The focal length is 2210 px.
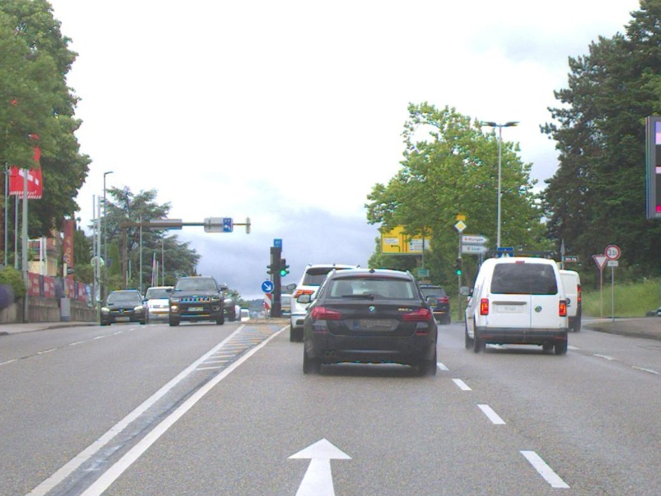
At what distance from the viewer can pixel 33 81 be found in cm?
5291

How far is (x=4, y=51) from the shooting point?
54.0 metres

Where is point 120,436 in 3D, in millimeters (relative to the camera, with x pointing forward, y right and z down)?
(18979, -1801, 1602)

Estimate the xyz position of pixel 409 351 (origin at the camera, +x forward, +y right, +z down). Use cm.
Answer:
(2926, 104, 136)

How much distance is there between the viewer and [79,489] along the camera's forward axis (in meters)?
14.7

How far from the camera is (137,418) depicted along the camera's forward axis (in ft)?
68.2

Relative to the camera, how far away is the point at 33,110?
53.2m

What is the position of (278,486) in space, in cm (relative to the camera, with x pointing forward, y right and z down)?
(1491, -35, 160)

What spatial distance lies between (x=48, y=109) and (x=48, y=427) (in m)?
34.7

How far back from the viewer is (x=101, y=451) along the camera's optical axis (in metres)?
17.8

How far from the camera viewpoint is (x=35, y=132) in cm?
5539

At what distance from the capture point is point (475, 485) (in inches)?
596

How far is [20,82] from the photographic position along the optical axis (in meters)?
52.8
